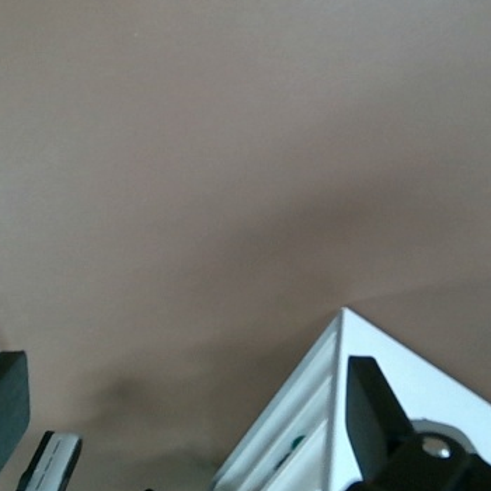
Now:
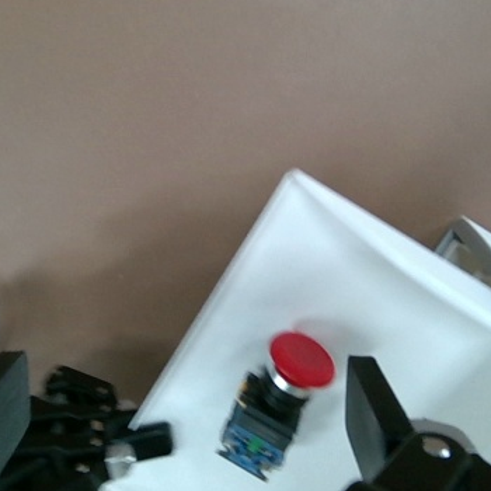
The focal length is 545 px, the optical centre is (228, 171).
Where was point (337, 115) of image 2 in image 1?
[253, 224]
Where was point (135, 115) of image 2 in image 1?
[99, 212]
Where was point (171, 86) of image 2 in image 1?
[126, 193]
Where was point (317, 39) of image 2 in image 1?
[236, 166]
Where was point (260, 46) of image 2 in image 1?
[193, 168]
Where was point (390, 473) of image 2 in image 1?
on the gripper
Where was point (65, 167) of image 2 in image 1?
[47, 247]
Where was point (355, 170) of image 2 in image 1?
[267, 265]
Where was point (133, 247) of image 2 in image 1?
[100, 310]
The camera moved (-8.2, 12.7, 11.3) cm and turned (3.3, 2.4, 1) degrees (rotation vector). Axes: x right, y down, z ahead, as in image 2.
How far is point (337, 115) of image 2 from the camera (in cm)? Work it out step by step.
In image 1: (253, 224)
Lens distortion: small
With the camera's turn undone = (253, 224) rotated by (-3.3, -2.4, -1) degrees = (231, 256)
Disparity in y = 256 - 115 = 141 px
Pixels from centre = 256 - 171 = 85 px
Depth = (focal length * move down - pixels from centre * move ahead) / disparity = (545 * 12.7 - 85 * 11.3) / 141 = (6921.5 - 960.5) / 141 = 5961 / 141 = 42.3 cm
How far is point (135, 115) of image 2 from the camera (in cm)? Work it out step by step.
In image 1: (99, 212)
Lens distortion: small
With the camera's turn undone = (99, 212) rotated by (-3.3, -2.4, -1) degrees = (75, 247)
Disparity in y = 247 - 115 = 132 px
Pixels from centre = 247 - 171 = 76 px
Depth = (focal length * move down - pixels from centre * move ahead) / disparity = (545 * 12.7 - 76 * 11.3) / 132 = (6921.5 - 858.8) / 132 = 6062.7 / 132 = 45.9 cm
